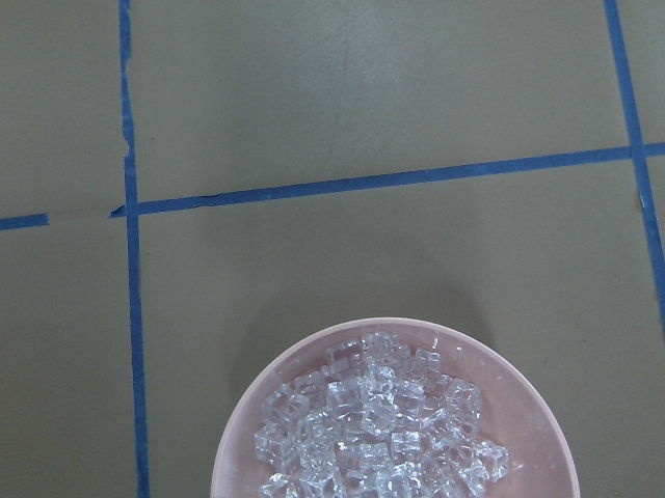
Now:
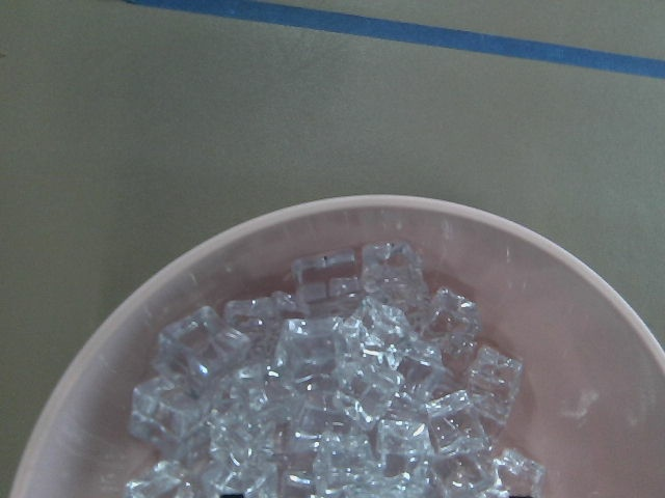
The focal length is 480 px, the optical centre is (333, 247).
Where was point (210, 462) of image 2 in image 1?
[303, 470]
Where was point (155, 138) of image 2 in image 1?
[238, 282]
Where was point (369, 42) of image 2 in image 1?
[354, 193]
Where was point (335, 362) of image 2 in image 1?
[360, 403]
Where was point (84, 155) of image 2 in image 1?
[201, 300]
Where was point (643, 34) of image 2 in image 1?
[541, 140]
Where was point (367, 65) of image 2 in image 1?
[355, 209]
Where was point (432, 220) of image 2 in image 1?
[385, 326]
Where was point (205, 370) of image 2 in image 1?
[288, 420]
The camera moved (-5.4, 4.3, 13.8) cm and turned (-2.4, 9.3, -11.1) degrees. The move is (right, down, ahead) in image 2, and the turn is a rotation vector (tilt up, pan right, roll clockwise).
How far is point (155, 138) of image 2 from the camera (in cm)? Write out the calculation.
In image 1: (238, 282)
Lens distortion: small
With the camera's turn undone = (238, 282) rotated by (2.4, -9.3, 11.1) degrees = (151, 236)
Shift in y = 236 - 138 = 98 px
Pixels from centre = 236 - 247 = -11 px
Depth = (focal length * move down - pixels from centre * move ahead) / shift = (480 * 4.3 - (-11) * 13.8) / 98 = (2064 - (-151.8)) / 98 = 2215.8 / 98 = 22.6 cm
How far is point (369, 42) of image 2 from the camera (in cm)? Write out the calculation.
In image 1: (354, 193)
Lens distortion: small
With the camera's turn undone = (354, 193) rotated by (2.4, -9.3, 11.1) degrees = (288, 170)
Shift in y = 170 - 42 = 128 px
Pixels from centre = 170 - 247 = -77 px
Depth = (focal length * move down - pixels from centre * move ahead) / shift = (480 * 4.3 - (-77) * 13.8) / 128 = (2064 - (-1062.6)) / 128 = 3126.6 / 128 = 24.4 cm
